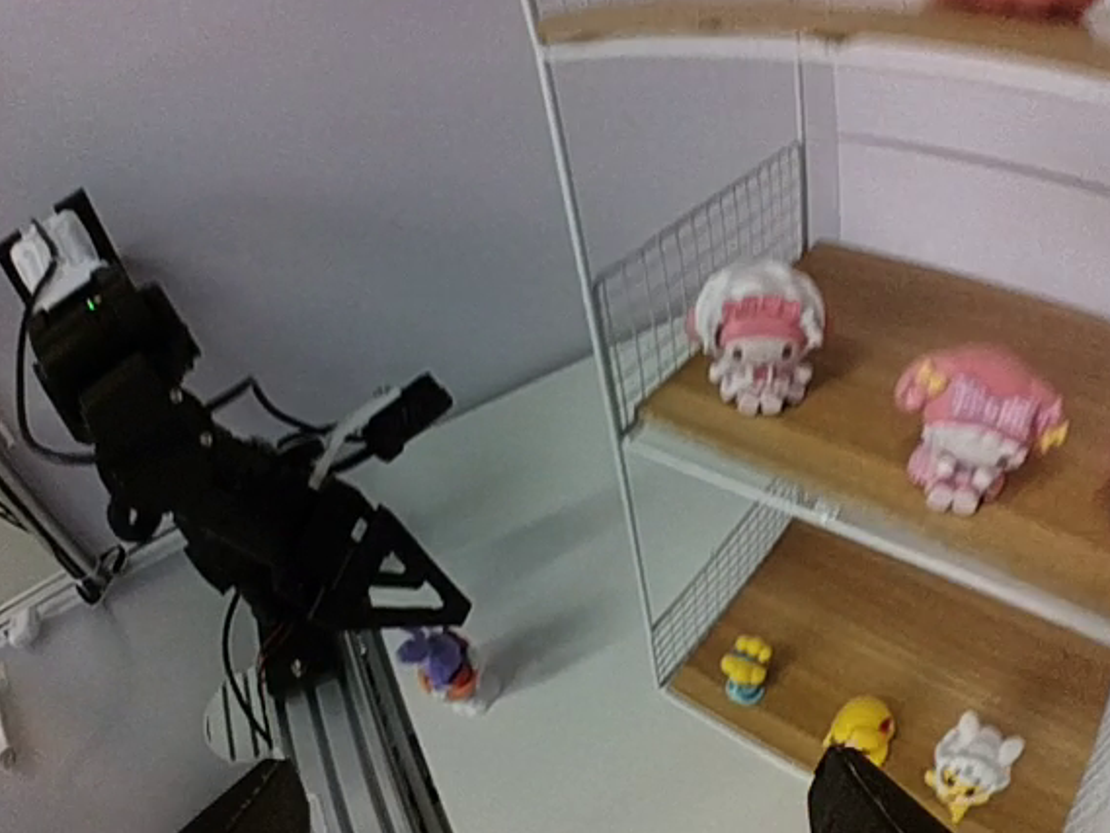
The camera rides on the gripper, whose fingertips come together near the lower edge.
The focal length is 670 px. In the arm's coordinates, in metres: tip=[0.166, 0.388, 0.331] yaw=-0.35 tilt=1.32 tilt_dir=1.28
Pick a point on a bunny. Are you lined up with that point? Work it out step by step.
Bunny: at (757, 317)
Where the gripper would land if lowered straight down: below the picture
Gap right in the picture ≈ 0.070 m
Gap up in the picture ≈ 0.179 m
Picture right, in the arm's axes = (cos(yaw), sin(yaw)) = (cos(-0.35), sin(-0.35)) = (0.939, -0.343)
Picture up, in the arm's axes = (-sin(yaw), cos(yaw)) = (0.343, 0.939)
Move = gap right × picture right + gap up × picture up = 0.070 × (0.939, -0.343) + 0.179 × (0.343, 0.939) = (0.127, 0.144) m
Target = tip + move = (0.166, 0.388) + (0.127, 0.144) = (0.293, 0.532) m
Length of the move = √(0.127² + 0.144²) = 0.192 m
Lined up (within 0.02 m)? 0.192 ≥ 0.02, so no
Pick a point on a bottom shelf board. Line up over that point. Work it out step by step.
Bottom shelf board: at (857, 623)
Where the gripper would land if lowered straight down: below the picture
Gap right in the picture ≈ 0.149 m
Gap up in the picture ≈ 0.215 m
Picture right, in the arm's axes = (cos(yaw), sin(yaw)) = (cos(-0.35), sin(-0.35)) = (0.939, -0.343)
Picture up, in the arm's axes = (-sin(yaw), cos(yaw)) = (0.343, 0.939)
Move = gap right × picture right + gap up × picture up = 0.149 × (0.939, -0.343) + 0.215 × (0.343, 0.939) = (0.214, 0.151) m
Target = tip + move = (0.166, 0.388) + (0.214, 0.151) = (0.380, 0.539) m
Length of the move = √(0.214² + 0.151²) = 0.262 m
Already lined up (within 0.02 m)? 0.262 ≥ 0.02, so no
